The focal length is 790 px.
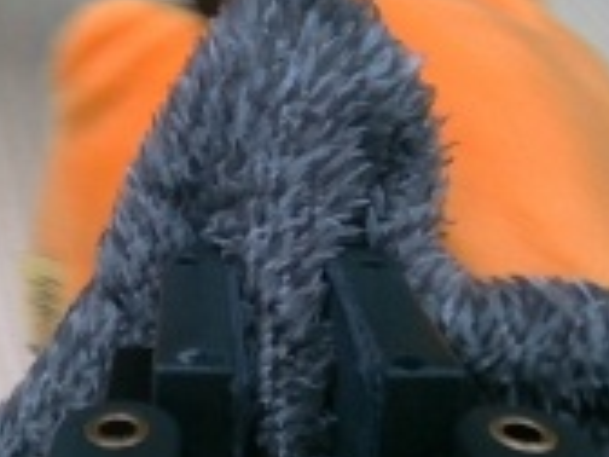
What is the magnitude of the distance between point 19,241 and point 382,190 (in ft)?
0.497

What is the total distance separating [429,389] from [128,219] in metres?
0.044

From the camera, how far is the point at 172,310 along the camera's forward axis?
8.0cm

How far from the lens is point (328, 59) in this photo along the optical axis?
0.093m

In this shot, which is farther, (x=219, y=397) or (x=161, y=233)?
(x=161, y=233)

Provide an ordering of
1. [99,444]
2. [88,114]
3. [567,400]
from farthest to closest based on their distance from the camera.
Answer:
[88,114] → [567,400] → [99,444]

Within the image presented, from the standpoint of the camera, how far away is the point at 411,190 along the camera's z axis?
0.316 feet

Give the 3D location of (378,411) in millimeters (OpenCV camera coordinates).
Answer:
(6, 16, 71)

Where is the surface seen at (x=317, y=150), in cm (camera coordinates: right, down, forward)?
(0.1, -0.9, 9.1)

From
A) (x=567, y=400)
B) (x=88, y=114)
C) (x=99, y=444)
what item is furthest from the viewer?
(x=88, y=114)

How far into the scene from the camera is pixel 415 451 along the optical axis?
72 millimetres

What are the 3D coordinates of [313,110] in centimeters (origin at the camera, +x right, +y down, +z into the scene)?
(0.1, -1.3, 9.1)

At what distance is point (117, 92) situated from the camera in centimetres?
11.6

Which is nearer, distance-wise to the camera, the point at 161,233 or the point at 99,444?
the point at 99,444

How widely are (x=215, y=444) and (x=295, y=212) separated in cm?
3.0

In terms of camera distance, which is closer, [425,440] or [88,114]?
[425,440]

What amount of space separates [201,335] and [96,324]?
2.3cm

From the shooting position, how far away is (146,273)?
94 mm

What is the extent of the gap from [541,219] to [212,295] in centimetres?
4.3

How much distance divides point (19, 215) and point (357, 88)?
0.159 metres

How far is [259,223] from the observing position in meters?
0.090

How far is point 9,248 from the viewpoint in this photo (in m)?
0.214

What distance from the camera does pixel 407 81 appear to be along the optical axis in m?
0.095
